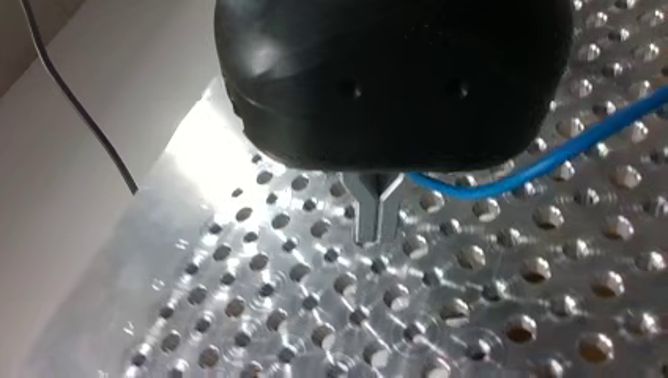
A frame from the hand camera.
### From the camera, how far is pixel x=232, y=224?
0.209 metres

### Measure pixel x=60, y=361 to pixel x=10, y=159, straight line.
1.846 metres

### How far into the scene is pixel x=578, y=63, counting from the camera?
0.192 metres

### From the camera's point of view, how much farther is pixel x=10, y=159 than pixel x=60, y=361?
1.505 metres

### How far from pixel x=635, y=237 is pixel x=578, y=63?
0.080 metres

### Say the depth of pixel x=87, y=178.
1.463 metres

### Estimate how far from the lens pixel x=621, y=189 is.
0.157 metres

